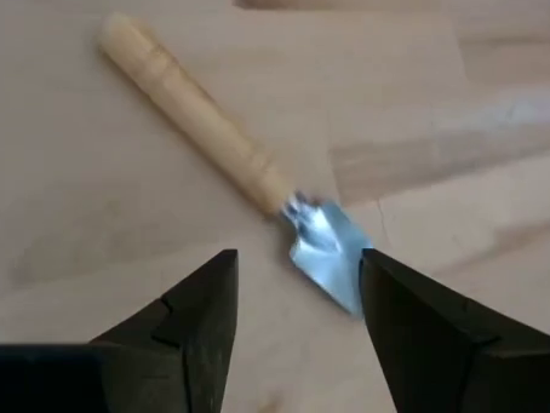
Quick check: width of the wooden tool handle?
It measures about 0.018 m.
